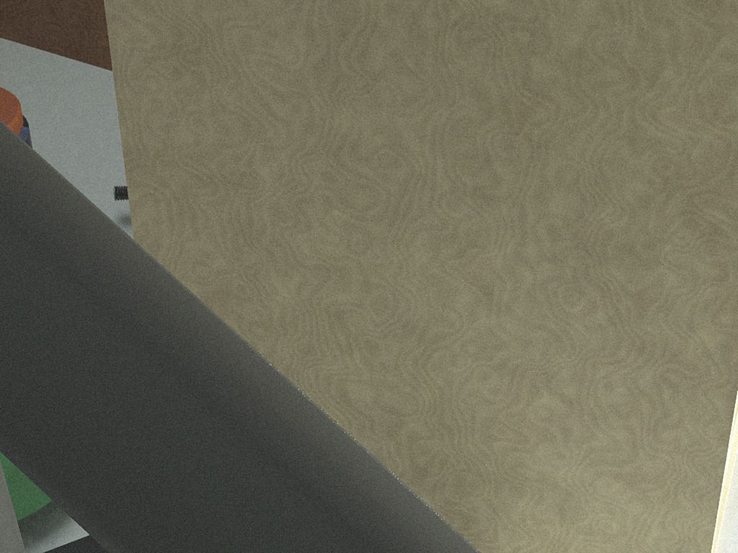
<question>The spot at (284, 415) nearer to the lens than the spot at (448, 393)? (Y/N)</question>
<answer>Y</answer>
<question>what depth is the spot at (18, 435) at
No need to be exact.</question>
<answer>0.53 meters</answer>
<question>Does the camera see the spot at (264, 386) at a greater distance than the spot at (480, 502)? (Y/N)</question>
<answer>N</answer>
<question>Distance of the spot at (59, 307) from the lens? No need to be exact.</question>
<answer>0.53 meters</answer>
